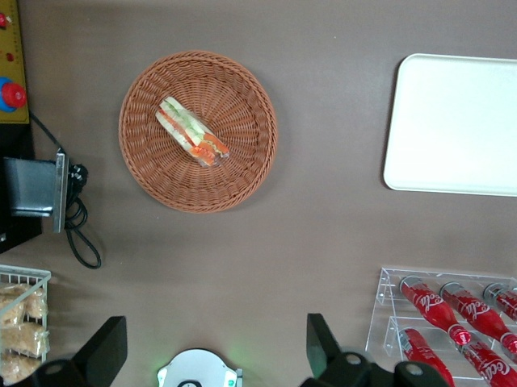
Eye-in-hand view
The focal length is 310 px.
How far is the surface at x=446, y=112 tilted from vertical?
88 degrees
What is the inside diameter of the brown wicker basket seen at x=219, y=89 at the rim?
0.266 m
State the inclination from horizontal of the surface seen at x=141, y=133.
44 degrees
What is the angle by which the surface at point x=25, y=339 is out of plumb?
72 degrees
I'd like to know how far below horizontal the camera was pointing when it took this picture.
79 degrees
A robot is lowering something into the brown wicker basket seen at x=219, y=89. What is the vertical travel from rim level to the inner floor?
0.045 m
